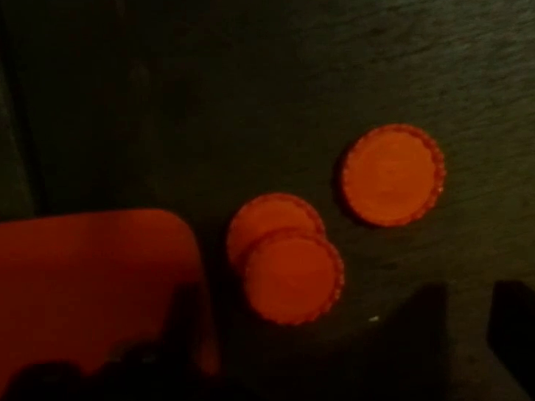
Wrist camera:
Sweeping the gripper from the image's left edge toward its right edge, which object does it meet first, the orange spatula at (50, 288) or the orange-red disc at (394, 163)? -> The orange spatula.
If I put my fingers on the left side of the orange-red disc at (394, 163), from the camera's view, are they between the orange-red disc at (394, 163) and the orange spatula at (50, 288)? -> Yes.
